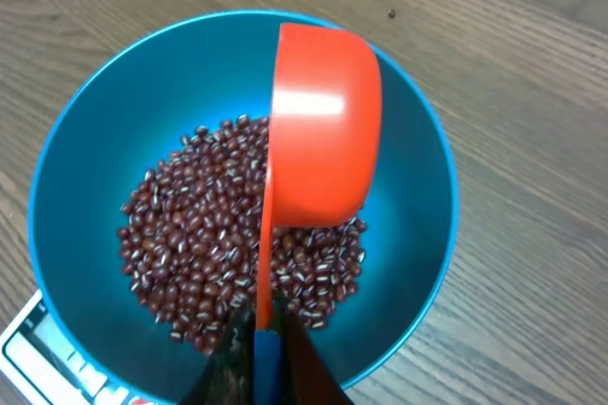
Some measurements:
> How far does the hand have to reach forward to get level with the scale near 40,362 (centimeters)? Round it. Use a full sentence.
The forward offset of the scale near 40,362 from the gripper's fingertips along the approach axis is 8 centimeters.
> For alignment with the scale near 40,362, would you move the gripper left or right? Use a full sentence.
Relative to the end effector, the scale near 40,362 falls on the left.
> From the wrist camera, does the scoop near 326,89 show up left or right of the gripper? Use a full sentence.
With respect to the fingers, the scoop near 326,89 is located on the right.
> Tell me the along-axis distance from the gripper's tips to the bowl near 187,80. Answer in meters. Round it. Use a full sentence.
Along where the gripper points, the separation between its tips and the bowl near 187,80 is 0.14 meters.
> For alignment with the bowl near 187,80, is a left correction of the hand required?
Yep
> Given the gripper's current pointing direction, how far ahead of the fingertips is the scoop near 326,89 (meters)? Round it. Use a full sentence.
Depth-wise, along the approach, the scoop near 326,89 lies in front of the fingers by 0.03 meters.
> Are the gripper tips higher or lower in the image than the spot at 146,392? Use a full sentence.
In the image, the gripper tips appear higher than the spot at 146,392.
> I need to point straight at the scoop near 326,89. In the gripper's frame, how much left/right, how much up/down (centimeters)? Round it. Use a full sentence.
To line the gripper up with the scoop near 326,89 in its own frame, it should move 1 centimeter to the right and 5 centimeters up.
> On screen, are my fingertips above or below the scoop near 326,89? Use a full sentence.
In the image, the fingertips are below the scoop near 326,89.
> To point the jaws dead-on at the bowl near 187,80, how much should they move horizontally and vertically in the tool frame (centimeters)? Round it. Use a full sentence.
To line the gripper up with the bowl near 187,80 in its own frame, it should move 5 centimeters left and 4 centimeters up.
